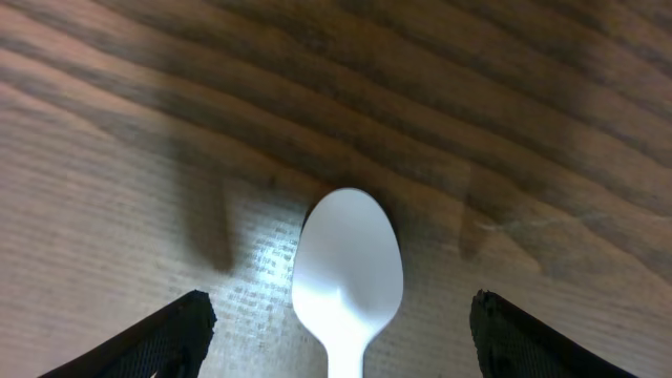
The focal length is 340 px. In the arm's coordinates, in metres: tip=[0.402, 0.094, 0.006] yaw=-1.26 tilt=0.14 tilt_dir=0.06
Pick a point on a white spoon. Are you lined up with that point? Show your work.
White spoon: at (349, 276)
Going straight down, the gripper lands at: (335, 297)
Offset right in the image ≈ 0.003 m
Offset up in the image ≈ 0.006 m
Image right, in the arm's axes = (cos(yaw), sin(yaw)) = (cos(-1.26), sin(-1.26)) = (0.306, -0.952)
Image up, in the arm's axes = (-sin(yaw), cos(yaw)) = (0.952, 0.306)
Move = offset right × image right + offset up × image up = 0.003 × (0.306, -0.952) + 0.006 × (0.952, 0.306) = (0.007, -0.001) m
Goal = tip + move = (0.402, 0.094) + (0.007, -0.001) = (0.409, 0.093) m
Distance to move = √(0.007² + (-0.001)²) = 0.007 m
Lined up (within 0.02 m)? 0.007 < 0.02, so yes
